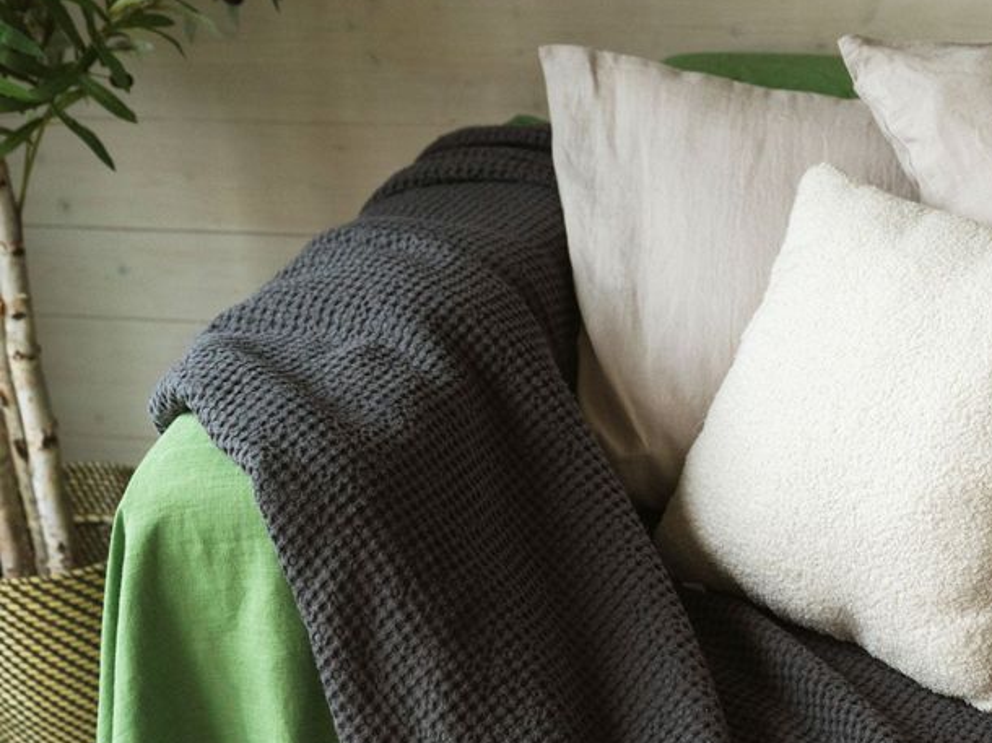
Q1. How wide is the beige linen pillow at pixel (680, 233) from the gripper's point of view?
A) 0.43 m
B) 1.54 m
C) 0.81 m
A1. A

Q2. Find the distance between the beige linen pillow at pixel (680, 233) and the camera.
A) 1.30 m
B) 2.74 m
C) 5.77 m
A2. B

